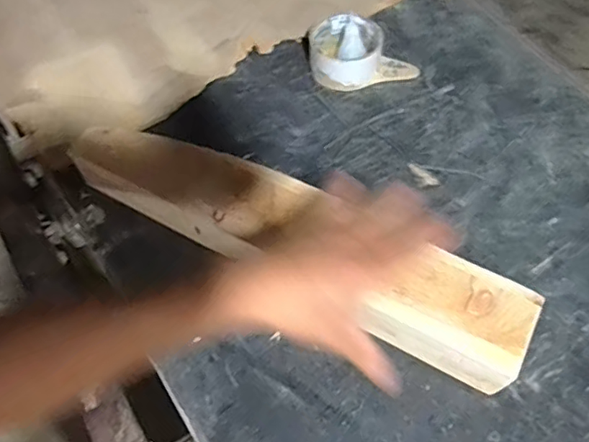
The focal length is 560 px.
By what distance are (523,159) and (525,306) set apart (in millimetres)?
211

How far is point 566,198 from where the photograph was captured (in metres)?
0.59

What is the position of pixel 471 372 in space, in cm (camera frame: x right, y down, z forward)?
(15.2, 13.0, 47.8)

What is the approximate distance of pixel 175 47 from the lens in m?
0.68

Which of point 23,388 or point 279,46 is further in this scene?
point 279,46

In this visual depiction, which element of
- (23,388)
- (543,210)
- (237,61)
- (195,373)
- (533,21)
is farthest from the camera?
(533,21)

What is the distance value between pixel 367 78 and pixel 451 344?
1.131 feet

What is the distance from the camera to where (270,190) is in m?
0.52

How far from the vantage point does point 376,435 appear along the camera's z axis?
0.47 m

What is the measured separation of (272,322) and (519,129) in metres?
0.42

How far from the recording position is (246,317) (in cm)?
35.5

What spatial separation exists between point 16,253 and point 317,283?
0.38m

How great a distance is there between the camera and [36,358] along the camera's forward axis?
1.058 ft

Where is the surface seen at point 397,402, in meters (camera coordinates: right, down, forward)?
(0.090, 0.159, 0.487)

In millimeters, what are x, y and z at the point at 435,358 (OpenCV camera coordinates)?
(123, 120, 484)

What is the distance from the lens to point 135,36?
694 millimetres

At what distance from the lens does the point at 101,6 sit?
0.73 metres

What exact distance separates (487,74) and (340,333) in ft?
1.47

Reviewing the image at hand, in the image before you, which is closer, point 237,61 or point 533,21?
point 237,61

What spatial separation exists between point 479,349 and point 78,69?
547 millimetres

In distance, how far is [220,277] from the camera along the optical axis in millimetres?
353

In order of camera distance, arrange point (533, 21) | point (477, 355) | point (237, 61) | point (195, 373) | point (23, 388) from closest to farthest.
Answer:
1. point (23, 388)
2. point (477, 355)
3. point (195, 373)
4. point (237, 61)
5. point (533, 21)

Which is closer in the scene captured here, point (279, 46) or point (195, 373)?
point (195, 373)
